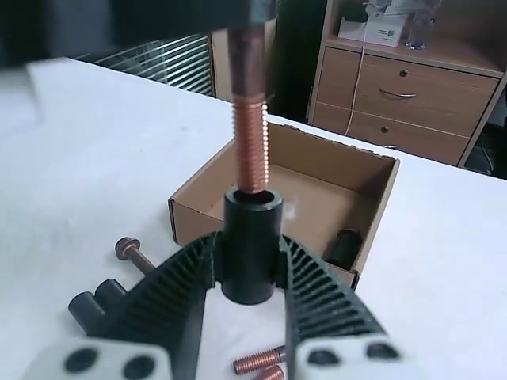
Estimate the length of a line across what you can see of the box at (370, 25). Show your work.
Physical size ≈ 16.8 cm
Opposite edges: (341, 20), (402, 31)
Size in the image = √((402 - 341)² + (31 - 20)²) = 62 px
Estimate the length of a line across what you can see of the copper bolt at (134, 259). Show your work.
Physical size ≈ 3.3 cm
Opposite edges: (121, 238), (142, 272)
Size in the image = √((142 - 121)² + (272 - 238)²) = 40 px
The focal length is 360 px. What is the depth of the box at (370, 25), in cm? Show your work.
Depth = focal length × physical size / size in the image = 360 × 16.8 / 62 = 97.5 cm
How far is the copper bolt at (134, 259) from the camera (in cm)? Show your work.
Depth = focal length × physical size / size in the image = 360 × 3.3 / 40 = 29.7 cm
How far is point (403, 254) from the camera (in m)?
0.318
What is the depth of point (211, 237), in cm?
12.7
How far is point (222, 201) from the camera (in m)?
0.352
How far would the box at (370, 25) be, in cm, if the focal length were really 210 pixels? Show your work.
Depth = focal length × physical size / size in the image = 210 × 16.8 / 62 = 56.9 cm
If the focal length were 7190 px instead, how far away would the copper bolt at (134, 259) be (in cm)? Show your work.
Depth = focal length × physical size / size in the image = 7190 × 3.3 / 40 = 593.2 cm
